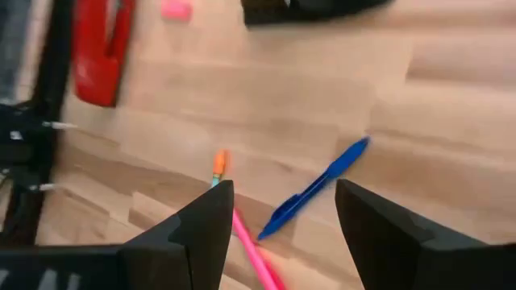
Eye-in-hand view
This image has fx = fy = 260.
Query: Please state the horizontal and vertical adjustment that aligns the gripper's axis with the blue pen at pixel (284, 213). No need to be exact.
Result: 0.01 m right, then 0.09 m down
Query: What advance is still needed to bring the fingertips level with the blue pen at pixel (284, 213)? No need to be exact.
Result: 0.11 m
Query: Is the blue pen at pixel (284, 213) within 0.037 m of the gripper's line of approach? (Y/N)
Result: N
